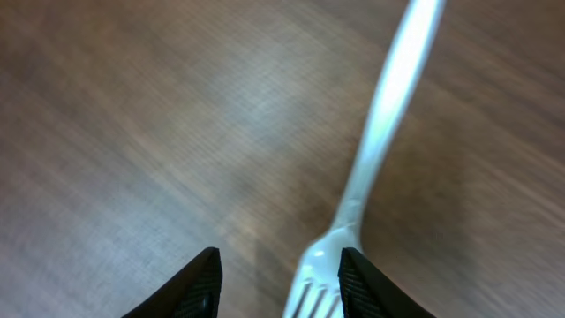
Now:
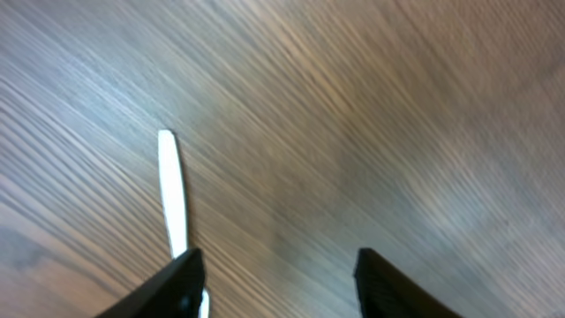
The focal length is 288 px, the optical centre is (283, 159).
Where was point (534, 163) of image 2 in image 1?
out of view
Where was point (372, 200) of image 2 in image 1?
out of view
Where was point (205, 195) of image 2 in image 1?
out of view
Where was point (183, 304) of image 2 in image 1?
on the gripper
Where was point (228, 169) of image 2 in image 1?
out of view
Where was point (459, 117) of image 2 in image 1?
out of view
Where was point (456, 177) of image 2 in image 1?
out of view
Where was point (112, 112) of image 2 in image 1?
out of view
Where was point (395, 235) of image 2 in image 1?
out of view
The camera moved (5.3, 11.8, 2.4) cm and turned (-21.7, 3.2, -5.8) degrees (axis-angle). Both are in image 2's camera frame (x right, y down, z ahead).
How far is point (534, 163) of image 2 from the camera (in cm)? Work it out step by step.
Match in image 1: out of view, so can't triangulate
Estimated depth ~ 15.9 cm
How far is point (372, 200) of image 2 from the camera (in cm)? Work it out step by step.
Match in image 1: out of view, so can't triangulate
Estimated depth ~ 17.8 cm
